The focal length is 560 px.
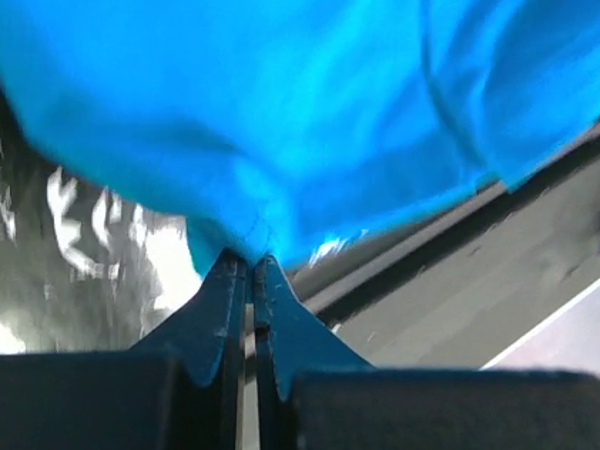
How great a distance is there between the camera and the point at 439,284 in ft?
0.93

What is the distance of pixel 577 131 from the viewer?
198 millimetres

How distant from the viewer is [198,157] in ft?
0.51

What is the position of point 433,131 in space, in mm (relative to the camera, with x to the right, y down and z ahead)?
(48, -34, 203)

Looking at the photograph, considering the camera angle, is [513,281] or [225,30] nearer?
[225,30]

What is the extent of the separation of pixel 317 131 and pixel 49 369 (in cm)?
15.3

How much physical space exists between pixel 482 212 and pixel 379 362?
0.09 metres

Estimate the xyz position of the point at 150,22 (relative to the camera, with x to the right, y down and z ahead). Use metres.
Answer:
(-0.038, -0.051, 0.135)

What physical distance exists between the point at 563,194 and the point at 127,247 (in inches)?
9.54

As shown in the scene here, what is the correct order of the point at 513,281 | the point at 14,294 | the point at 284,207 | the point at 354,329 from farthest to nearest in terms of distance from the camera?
the point at 513,281
the point at 354,329
the point at 284,207
the point at 14,294

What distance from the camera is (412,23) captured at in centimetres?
17.8

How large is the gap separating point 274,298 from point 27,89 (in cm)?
7.7

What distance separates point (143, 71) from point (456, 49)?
0.11 metres

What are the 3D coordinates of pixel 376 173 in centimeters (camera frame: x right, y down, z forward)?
(2.7, -1.9, 19.8)

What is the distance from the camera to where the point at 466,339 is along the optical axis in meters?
0.33

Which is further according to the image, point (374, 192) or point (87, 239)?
point (374, 192)

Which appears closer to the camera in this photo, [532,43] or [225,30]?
[225,30]

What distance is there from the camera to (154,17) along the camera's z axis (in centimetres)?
13.5

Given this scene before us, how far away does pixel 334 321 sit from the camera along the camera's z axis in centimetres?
25.4

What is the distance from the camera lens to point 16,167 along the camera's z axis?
135 millimetres

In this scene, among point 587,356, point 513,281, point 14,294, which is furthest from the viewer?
point 587,356

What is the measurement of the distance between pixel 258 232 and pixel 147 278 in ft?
0.16

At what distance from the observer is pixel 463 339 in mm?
329
